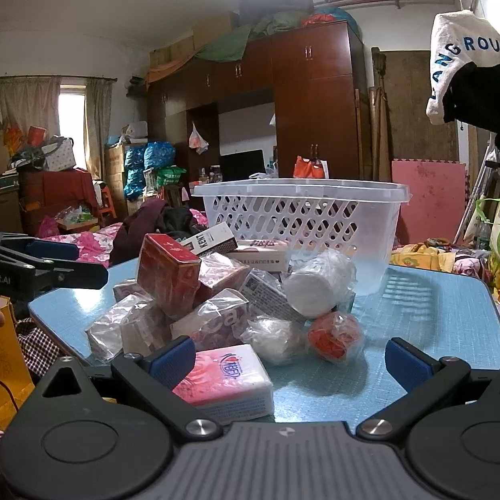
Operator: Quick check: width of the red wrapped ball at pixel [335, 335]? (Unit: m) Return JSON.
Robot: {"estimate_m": 0.04}
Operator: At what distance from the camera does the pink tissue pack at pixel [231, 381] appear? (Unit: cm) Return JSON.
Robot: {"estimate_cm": 17}
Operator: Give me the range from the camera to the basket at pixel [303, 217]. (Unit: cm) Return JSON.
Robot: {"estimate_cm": 34}
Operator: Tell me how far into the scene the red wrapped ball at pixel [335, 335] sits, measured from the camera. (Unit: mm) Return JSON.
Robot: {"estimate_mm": 220}
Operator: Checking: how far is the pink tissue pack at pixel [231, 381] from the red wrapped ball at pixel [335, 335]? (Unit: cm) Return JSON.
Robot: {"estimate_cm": 9}
